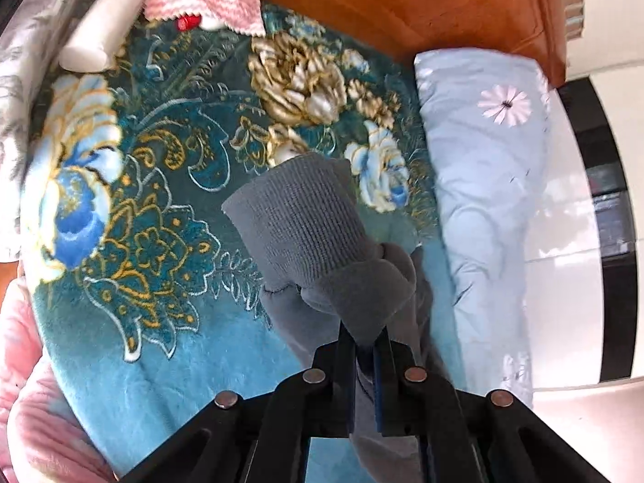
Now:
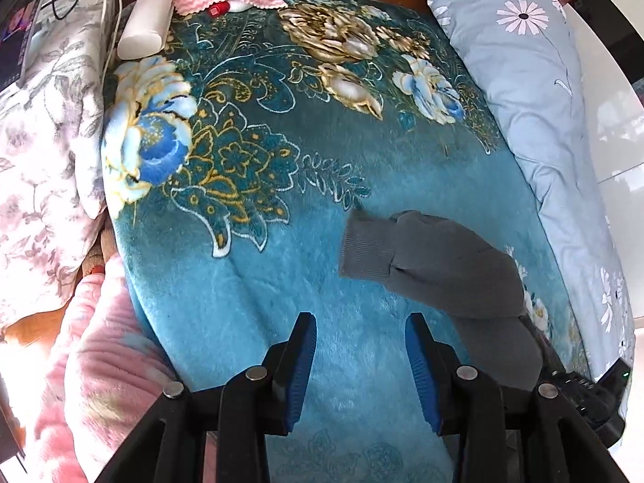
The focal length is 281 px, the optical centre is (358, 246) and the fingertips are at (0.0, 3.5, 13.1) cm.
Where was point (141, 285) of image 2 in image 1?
[60, 372]
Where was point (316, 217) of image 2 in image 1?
[226, 327]
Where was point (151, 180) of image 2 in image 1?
[66, 260]
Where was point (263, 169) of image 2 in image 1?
[178, 267]
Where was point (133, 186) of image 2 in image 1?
[48, 262]
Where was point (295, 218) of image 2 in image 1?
[204, 326]
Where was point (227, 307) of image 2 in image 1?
[138, 408]
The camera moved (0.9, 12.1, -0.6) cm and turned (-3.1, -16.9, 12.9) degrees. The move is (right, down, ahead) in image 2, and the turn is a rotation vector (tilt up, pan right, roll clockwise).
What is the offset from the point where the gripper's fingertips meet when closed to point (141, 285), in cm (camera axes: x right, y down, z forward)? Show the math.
Match in image 1: (60, 372)
Lens distortion: too large to triangulate
Depth ≈ 20.0 cm
Right of the camera ≈ -19.9 cm
Down from the camera ≈ 3.5 cm
From the fingertips = (right, down, depth) - fingertips = (-19.9, 3.5, 20.0) - (0.0, 3.5, 13.1) = (-19.9, 0.0, 6.9) cm
Between the fingers? no
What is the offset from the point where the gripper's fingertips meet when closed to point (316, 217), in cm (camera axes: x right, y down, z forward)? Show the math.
Match in image 1: (226, 327)
Lens distortion: too large to triangulate
Depth ≈ 30.0 cm
Right of the camera = (x - centre x) · depth / focal length = (316 - 358) · 30.0 / 281 = -4.5 cm
Down from the camera = (y - centre y) · depth / focal length = (217 - 246) · 30.0 / 281 = -3.1 cm
From the fingertips = (right, down, depth) - fingertips = (-4.5, -3.1, 30.0) - (0.0, 3.5, 13.1) = (-4.5, -6.6, 16.9) cm
Between the fingers? no
